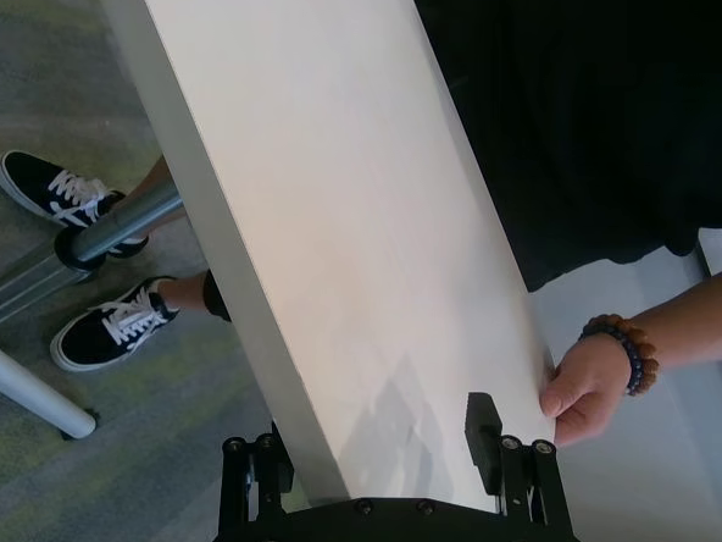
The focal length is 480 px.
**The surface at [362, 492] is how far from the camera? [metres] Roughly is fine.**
0.14 m.

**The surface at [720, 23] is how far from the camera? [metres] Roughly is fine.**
0.38 m.

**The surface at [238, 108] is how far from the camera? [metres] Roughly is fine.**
0.16 m.

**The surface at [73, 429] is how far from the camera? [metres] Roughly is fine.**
0.75 m.

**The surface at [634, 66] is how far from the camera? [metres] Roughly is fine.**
0.41 m.

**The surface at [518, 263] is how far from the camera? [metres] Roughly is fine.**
0.55 m.

